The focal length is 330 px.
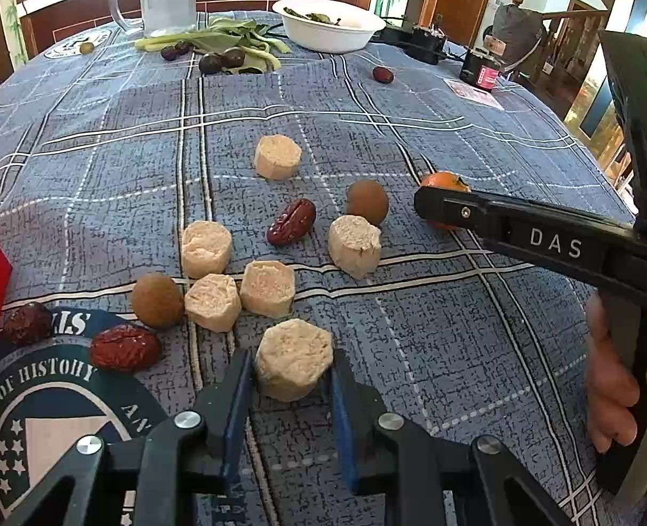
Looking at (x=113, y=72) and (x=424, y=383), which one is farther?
(x=113, y=72)

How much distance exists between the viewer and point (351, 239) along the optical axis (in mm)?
149

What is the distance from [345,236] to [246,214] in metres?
0.057

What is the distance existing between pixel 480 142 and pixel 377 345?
0.249 metres

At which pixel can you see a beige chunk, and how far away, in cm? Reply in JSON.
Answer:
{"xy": [293, 365], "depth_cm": 10.5}

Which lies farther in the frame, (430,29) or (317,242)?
(430,29)

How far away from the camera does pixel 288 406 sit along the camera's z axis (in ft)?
0.376

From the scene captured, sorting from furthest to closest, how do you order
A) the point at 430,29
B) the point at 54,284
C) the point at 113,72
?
the point at 430,29
the point at 113,72
the point at 54,284

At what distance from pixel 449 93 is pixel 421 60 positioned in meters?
0.130

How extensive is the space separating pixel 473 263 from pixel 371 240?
71 millimetres

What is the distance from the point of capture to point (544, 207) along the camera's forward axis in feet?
0.363

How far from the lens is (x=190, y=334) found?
124 mm

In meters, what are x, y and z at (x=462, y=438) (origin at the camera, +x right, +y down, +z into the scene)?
(0.062, 0.073, 0.117)

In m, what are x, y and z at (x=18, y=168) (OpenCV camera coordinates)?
(-0.235, -0.079, 0.165)

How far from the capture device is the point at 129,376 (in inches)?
4.24

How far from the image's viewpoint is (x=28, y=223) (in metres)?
0.137

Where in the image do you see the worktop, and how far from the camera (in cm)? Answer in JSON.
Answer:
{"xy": [424, 332], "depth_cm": 14.6}

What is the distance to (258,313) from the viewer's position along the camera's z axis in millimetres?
134

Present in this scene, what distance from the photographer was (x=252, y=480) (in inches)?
3.76
